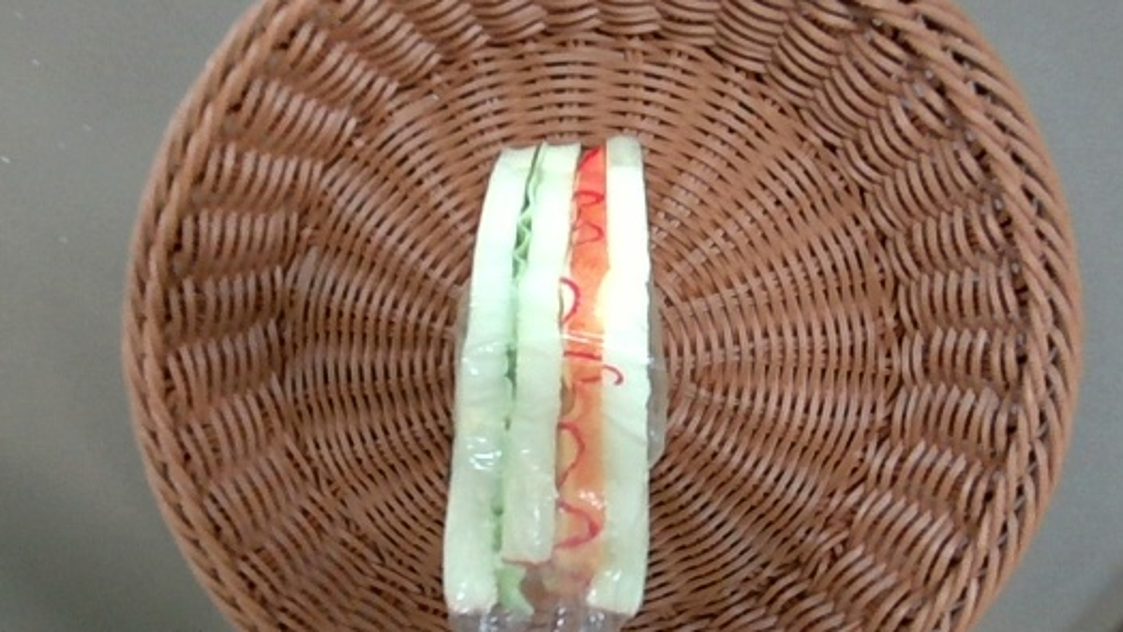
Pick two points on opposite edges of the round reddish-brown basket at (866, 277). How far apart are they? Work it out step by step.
Real span: about 29.0 cm
Opposite edges: (154, 488), (1045, 154)
Span in pixels = sqrt((1045 - 154)^2 + (488 - 154)^2) = 952 px
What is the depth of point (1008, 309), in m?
0.244
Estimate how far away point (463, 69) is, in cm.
28.4
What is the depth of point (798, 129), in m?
0.276
